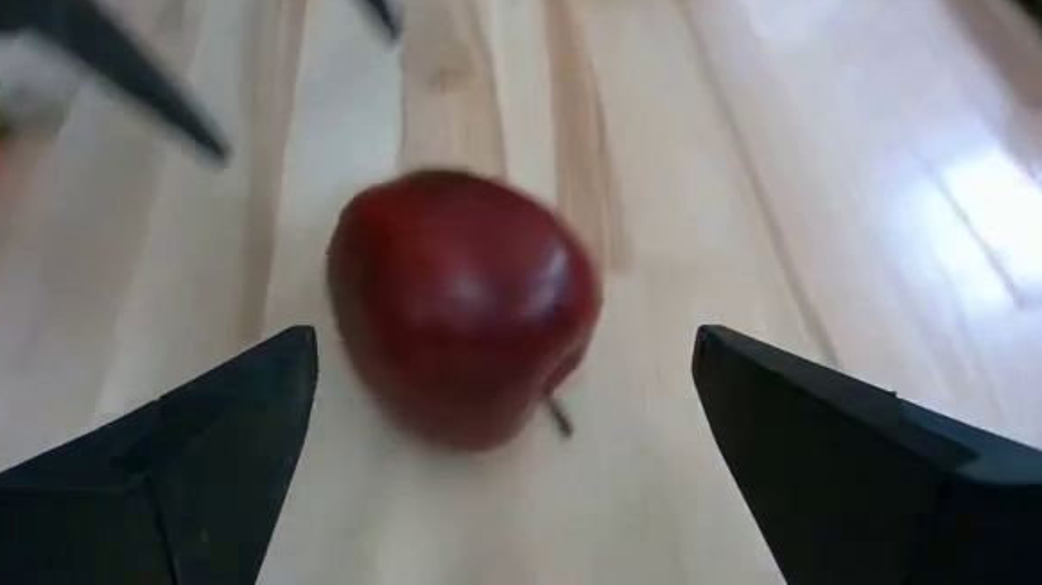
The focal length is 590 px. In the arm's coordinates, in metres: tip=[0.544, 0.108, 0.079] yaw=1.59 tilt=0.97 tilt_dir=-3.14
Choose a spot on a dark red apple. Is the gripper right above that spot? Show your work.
Dark red apple: at (465, 296)
Going straight down, the gripper lands at: (505, 431)
Offset right in the image ≈ -0.011 m
Offset up in the image ≈ 0.021 m
Image right, in the arm's axes = (cos(yaw), sin(yaw)) = (cos(1.59), sin(1.59)) = (-0.019, 1.000)
Image up, in the arm's axes = (-sin(yaw), cos(yaw)) = (-1.000, -0.019)
Move = offset right × image right + offset up × image up = -0.011 × (-0.019, 1.000) + 0.021 × (-1.000, -0.019) = (-0.021, -0.011) m
Goal = tip + move = (0.544, 0.108) + (-0.021, -0.011) = (0.523, 0.097) m
Distance to move = √((-0.021)² + (-0.011)²) = 0.024 m
Lined up (within 0.02 m)? 0.024 ≥ 0.02, so no
